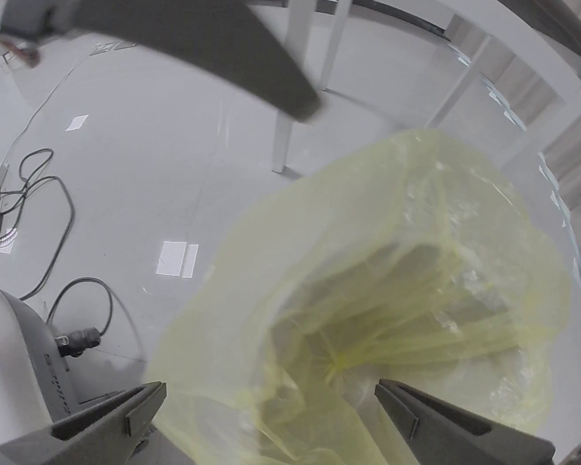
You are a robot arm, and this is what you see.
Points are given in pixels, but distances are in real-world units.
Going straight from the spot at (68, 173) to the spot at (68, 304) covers 0.327 m.
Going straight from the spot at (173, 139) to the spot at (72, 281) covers 0.365 m.
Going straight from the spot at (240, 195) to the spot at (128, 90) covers 0.569 m.
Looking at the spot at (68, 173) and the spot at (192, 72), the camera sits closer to the spot at (68, 173).
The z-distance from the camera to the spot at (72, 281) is 0.296 m.
